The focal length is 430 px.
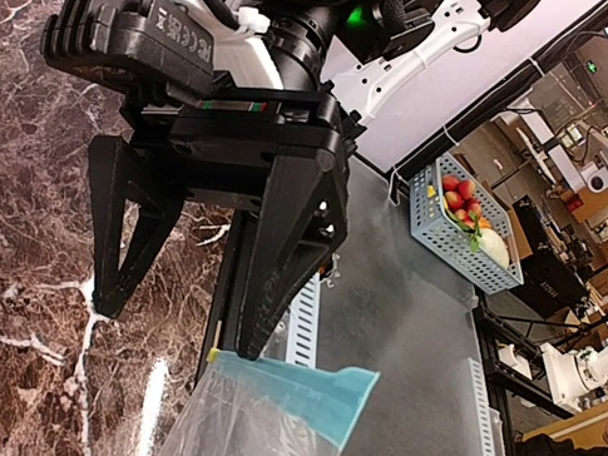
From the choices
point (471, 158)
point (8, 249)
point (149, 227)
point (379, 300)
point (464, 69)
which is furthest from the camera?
point (471, 158)

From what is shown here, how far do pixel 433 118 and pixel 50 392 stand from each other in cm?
70.5

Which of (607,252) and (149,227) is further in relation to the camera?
(607,252)

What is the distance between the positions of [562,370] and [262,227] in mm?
924

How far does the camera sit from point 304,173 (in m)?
0.151

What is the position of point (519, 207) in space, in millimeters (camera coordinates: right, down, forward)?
(1891, -198, 3456)

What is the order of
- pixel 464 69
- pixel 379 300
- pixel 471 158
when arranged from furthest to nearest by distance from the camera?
pixel 471 158, pixel 464 69, pixel 379 300

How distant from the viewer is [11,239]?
0.961 feet

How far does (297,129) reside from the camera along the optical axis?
0.157 metres

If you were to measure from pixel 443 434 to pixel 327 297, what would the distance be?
0.813ft

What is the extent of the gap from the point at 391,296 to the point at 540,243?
9.974ft

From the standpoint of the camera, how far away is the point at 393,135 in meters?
0.768

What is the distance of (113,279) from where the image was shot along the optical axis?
17.4 centimetres

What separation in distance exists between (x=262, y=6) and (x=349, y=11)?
2.27 inches

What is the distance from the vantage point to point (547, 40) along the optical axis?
1.960 feet

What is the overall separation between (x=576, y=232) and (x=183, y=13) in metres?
4.582

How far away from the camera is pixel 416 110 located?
727 mm

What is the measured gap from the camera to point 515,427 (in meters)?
0.649

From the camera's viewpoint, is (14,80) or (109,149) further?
(14,80)

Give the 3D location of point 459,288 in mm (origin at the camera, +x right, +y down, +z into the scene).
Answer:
(296, 114, 777)

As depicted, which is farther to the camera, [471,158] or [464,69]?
[471,158]

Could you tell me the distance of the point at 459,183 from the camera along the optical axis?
825 millimetres

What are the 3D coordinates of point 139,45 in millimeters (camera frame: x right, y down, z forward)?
(-41, -46, 97)
